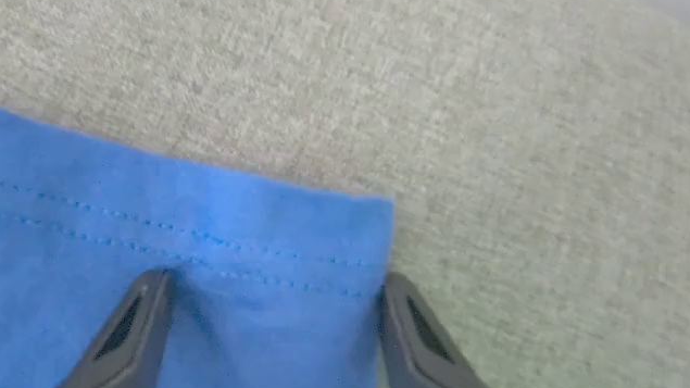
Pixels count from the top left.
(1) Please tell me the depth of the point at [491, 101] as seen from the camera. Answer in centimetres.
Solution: 15.3 cm
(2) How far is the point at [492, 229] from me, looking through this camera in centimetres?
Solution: 13.9 cm
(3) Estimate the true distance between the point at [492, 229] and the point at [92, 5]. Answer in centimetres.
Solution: 11.9 cm
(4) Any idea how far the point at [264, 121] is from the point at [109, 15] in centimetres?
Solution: 5.0 cm
